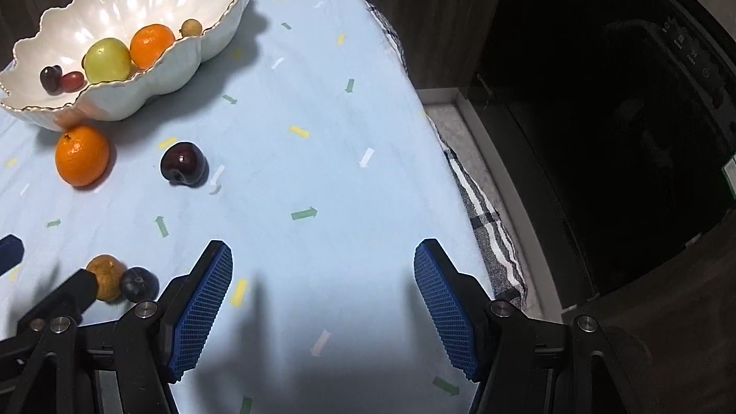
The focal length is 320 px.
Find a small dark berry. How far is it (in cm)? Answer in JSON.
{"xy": [138, 283], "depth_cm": 14.6}
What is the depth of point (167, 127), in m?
0.229
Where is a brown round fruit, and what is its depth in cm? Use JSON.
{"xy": [105, 278], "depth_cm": 14.1}
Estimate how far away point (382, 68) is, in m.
0.253
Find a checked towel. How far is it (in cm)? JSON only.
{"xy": [486, 207], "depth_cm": 19.0}
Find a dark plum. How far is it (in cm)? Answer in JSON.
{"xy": [184, 164], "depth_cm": 18.6}
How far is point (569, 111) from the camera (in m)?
0.447
